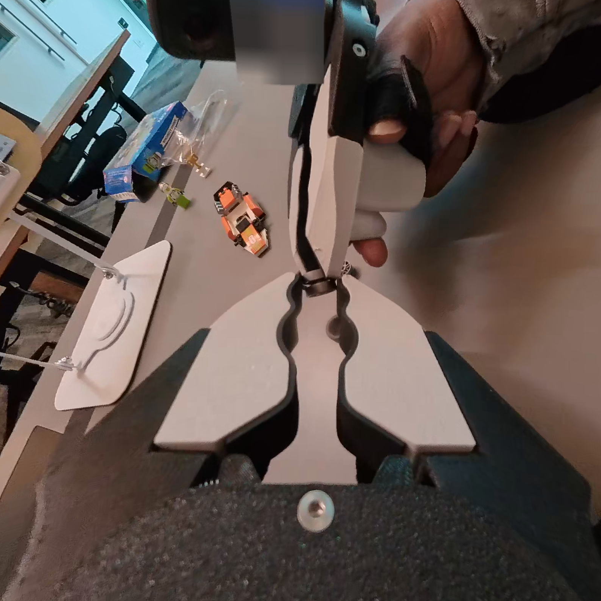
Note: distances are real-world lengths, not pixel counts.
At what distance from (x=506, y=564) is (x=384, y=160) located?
0.142 meters

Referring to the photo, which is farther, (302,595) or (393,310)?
(393,310)

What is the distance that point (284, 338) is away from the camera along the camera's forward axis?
95 mm

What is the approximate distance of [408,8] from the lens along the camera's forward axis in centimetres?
15.8

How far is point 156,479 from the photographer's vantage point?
0.191 ft

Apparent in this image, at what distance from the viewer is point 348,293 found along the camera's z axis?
113 mm

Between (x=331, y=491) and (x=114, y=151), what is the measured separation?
271.1 centimetres

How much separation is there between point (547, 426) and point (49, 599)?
184 mm

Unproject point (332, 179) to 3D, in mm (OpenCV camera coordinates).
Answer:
(13, -49, 123)

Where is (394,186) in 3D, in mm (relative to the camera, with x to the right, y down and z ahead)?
(45, -54, 141)

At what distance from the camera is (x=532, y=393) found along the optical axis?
15.0 centimetres

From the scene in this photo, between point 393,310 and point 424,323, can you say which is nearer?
point 393,310

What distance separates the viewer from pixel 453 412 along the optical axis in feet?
0.221

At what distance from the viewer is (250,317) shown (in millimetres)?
100

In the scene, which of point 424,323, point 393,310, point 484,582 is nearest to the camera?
point 484,582

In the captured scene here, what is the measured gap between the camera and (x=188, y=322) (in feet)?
1.130

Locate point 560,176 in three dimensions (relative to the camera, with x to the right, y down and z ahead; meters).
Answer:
(0.168, -0.080, 0.185)

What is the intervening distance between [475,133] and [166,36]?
0.182 meters

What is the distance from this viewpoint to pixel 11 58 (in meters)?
3.814

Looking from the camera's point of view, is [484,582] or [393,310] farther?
[393,310]

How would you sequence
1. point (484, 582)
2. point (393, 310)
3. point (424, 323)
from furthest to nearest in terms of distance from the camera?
point (424, 323) → point (393, 310) → point (484, 582)

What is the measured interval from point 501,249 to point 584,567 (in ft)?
0.599

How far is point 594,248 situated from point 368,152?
0.460 ft
